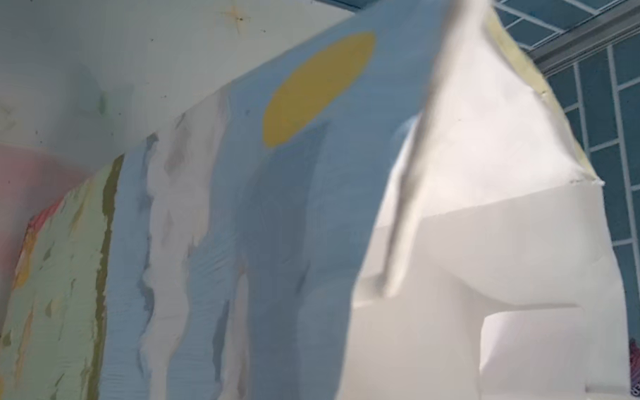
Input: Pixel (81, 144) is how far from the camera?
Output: About 32.2 centimeters.
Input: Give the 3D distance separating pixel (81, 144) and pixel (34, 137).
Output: About 2.9 centimeters.
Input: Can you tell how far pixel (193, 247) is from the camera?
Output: About 12.4 centimeters.
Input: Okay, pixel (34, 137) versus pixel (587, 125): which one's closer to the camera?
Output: Pixel (34, 137).
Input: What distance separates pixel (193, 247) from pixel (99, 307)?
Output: About 5.6 centimeters.
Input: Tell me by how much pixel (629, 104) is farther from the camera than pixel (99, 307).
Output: About 54.6 centimeters.
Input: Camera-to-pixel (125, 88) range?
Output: About 35.2 centimeters.
